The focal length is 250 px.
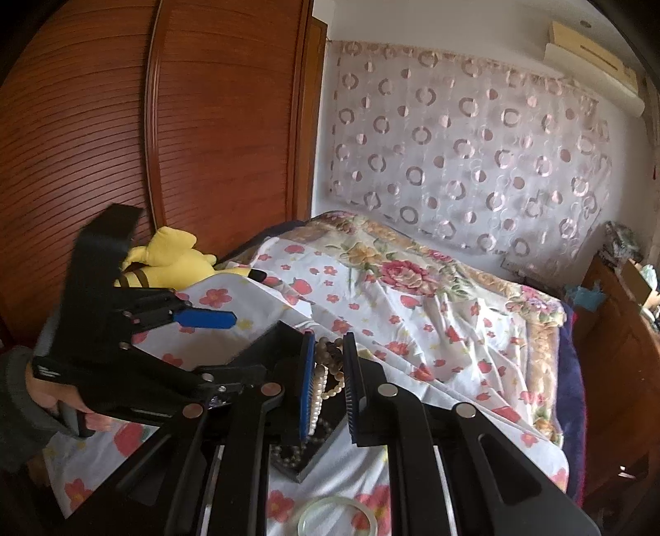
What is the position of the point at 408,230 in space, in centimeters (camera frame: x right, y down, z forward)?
(64.5, -38.7, 196.8)

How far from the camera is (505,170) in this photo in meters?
1.333

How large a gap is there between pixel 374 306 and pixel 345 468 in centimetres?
64.4

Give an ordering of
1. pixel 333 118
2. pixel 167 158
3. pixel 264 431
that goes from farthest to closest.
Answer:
pixel 333 118 → pixel 167 158 → pixel 264 431

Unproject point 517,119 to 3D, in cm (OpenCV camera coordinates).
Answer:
(128.2, -107.5, 109.8)

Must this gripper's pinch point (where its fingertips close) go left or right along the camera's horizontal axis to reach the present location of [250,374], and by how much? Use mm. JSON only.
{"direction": "left", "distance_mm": 56}

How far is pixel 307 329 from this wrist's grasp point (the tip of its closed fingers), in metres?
0.234

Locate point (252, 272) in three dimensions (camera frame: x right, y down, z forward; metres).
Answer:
(-0.232, -0.017, 0.755)

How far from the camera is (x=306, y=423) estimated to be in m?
0.071

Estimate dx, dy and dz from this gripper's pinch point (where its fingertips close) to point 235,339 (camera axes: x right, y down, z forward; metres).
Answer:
(-0.132, 0.049, 0.206)

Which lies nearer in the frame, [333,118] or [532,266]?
[532,266]

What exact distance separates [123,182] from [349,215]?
1.105m

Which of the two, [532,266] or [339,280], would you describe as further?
[532,266]

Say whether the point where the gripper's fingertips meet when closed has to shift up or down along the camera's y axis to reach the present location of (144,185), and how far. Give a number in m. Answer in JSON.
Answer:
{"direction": "up", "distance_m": 0.342}

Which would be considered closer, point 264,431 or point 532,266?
point 264,431

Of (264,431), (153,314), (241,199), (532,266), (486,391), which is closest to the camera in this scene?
(264,431)

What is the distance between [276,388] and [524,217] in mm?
1986

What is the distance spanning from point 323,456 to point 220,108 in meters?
1.019

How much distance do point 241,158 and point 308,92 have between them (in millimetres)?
1238

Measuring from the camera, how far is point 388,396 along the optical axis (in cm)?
7.4

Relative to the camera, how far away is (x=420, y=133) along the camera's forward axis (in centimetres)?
155.5

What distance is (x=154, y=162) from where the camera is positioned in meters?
0.603

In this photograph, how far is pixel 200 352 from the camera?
0.305 m

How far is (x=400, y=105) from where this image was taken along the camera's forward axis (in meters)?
1.521

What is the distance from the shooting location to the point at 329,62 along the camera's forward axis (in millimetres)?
1582

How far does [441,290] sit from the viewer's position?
3.096 feet

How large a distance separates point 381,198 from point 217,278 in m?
1.777
